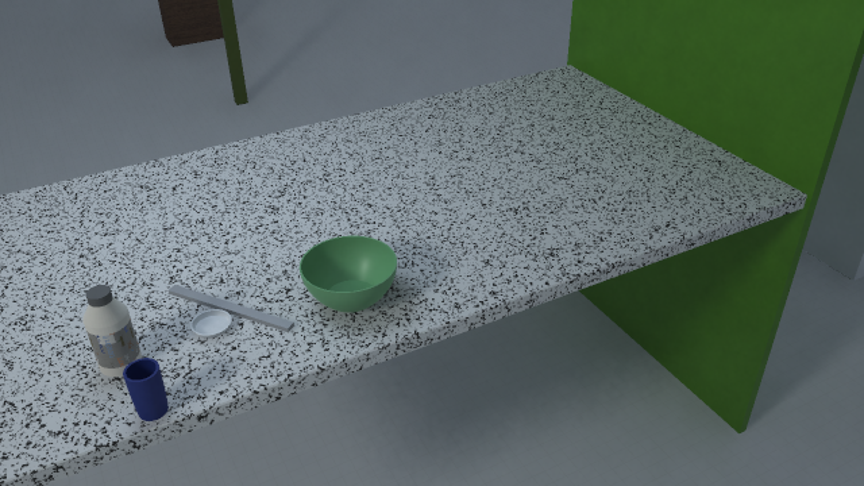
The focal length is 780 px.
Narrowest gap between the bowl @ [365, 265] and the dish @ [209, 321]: 4.5 in
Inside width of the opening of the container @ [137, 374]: 1.4 in
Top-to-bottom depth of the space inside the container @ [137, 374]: 2.6 in
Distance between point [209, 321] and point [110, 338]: 6.1 in
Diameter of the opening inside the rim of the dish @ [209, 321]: 2.1 in
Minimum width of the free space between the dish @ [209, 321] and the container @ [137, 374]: 4.6 in
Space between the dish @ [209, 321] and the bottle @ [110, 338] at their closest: 2.9 in
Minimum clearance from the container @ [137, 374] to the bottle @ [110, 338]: 2.6 in
